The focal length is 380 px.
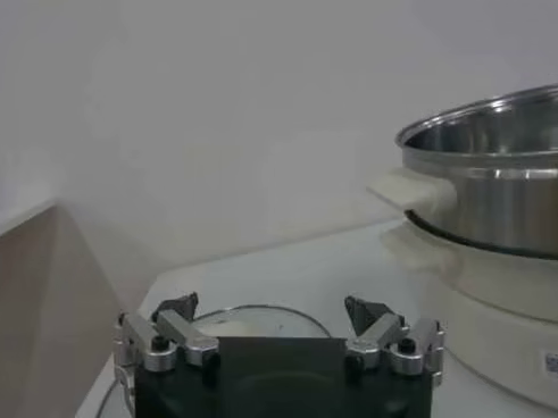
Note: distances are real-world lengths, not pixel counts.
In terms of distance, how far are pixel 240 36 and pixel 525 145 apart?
475 mm

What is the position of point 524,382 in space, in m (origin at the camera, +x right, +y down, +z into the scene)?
(0.193, 0.136, 0.301)

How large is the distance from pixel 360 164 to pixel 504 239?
47.3 cm

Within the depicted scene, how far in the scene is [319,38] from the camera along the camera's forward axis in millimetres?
663

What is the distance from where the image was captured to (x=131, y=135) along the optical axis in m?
0.70

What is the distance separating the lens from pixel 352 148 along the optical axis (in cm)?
71.6

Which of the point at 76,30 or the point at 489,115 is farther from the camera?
the point at 76,30

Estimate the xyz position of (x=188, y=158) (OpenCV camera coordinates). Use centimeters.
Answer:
(-17.6, -9.7, 71.5)

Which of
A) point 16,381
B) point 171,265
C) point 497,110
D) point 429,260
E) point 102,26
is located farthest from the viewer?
point 16,381

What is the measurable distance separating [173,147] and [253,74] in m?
0.20

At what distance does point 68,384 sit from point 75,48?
75.4 centimetres

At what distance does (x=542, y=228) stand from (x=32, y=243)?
86.3 centimetres

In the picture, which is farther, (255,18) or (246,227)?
(246,227)

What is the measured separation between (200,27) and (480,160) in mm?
561

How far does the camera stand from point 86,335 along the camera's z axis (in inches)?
32.39

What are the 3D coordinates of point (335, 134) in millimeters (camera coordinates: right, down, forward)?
(105, -139, 708)

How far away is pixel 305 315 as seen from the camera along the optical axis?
1.687 feet

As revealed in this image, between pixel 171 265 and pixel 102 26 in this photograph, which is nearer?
pixel 102 26

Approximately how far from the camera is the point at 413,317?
46.8 cm

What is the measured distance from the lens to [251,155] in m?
0.71

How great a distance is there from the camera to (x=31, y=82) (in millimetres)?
673

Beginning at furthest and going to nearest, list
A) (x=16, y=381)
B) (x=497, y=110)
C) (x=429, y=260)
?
(x=16, y=381) > (x=497, y=110) > (x=429, y=260)

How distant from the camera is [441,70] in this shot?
0.68 metres
